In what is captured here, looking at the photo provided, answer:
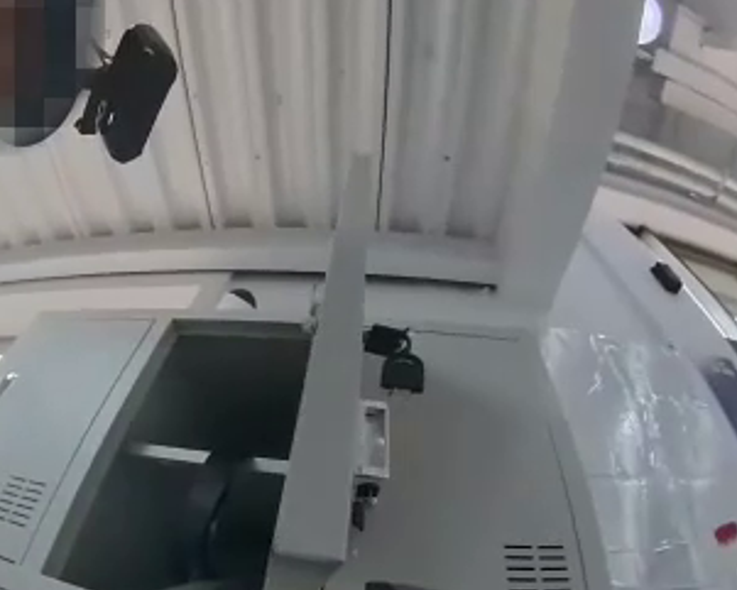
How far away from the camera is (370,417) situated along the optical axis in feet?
1.388

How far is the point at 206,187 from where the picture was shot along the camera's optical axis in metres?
1.531

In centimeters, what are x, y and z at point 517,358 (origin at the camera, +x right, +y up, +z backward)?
(22.2, -8.5, -53.9)

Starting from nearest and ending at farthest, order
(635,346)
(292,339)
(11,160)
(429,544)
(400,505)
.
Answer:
1. (429,544)
2. (400,505)
3. (292,339)
4. (635,346)
5. (11,160)

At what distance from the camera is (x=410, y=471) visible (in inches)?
14.41

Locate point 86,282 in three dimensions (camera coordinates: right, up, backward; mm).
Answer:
(-1290, 134, -1476)

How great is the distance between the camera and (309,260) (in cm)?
151.4

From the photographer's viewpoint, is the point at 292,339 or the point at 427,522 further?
the point at 292,339

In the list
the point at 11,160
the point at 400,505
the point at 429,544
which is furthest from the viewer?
the point at 11,160

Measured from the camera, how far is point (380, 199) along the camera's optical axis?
5.217 feet

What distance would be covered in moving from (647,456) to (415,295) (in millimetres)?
1056

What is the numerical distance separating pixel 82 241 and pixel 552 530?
210.6cm

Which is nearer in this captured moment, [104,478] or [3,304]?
[104,478]

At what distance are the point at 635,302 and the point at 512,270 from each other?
72.3 cm

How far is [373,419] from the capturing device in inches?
16.51

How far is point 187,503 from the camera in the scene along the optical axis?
31.8 cm

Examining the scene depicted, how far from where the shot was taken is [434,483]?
355mm

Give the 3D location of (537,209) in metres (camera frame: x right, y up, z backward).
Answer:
(0.579, 0.311, -1.305)

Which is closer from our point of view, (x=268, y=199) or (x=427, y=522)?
(x=427, y=522)

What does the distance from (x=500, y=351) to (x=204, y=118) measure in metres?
1.404

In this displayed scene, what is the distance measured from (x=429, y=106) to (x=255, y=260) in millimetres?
880

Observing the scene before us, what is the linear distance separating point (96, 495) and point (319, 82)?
4.720 ft

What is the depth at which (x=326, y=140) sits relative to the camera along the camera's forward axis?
145.7 centimetres
